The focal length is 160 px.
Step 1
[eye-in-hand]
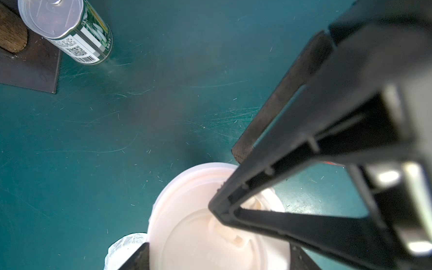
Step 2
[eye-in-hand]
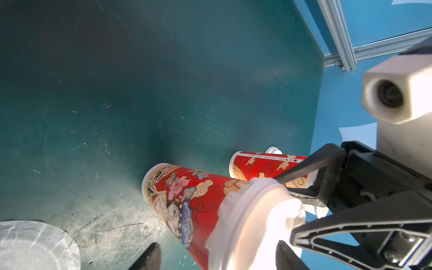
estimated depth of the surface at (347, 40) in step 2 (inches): 20.8
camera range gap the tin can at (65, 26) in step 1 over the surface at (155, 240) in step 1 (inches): 5.1
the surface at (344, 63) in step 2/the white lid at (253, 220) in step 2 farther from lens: surface at (344, 63) in step 2
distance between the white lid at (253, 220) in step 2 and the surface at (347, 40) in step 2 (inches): 26.1
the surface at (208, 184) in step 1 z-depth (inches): 3.3
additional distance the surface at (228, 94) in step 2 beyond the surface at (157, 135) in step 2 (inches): 3.4
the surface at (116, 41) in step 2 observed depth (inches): 7.4
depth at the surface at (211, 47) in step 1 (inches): 10.8
